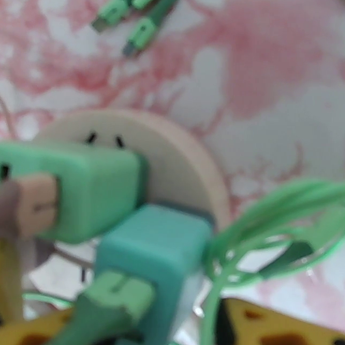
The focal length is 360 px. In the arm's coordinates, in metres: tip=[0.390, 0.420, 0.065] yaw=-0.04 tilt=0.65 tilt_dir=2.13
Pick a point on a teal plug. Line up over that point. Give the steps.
Teal plug: pixel (155, 257)
Going straight down, the gripper lands at: (170, 319)
Gap right in the image ≈ -0.003 m
Gap up in the image ≈ 0.019 m
Image right, in the arm's axes = (cos(yaw), sin(yaw)) = (cos(-0.04), sin(-0.04)) = (0.999, -0.040)
Image up, in the arm's axes = (-sin(yaw), cos(yaw)) = (0.040, 0.999)
Move = gap right × image right + gap up × image up = -0.003 × (0.999, -0.040) + 0.019 × (0.040, 0.999) = (-0.002, 0.019) m
Goal = tip + move = (0.390, 0.420) + (-0.002, 0.019) = (0.388, 0.439) m
Distance to move = √((-0.002)² + 0.019²) = 0.019 m
Lined up before moving (within 0.02 m)? 0.019 < 0.02, so yes
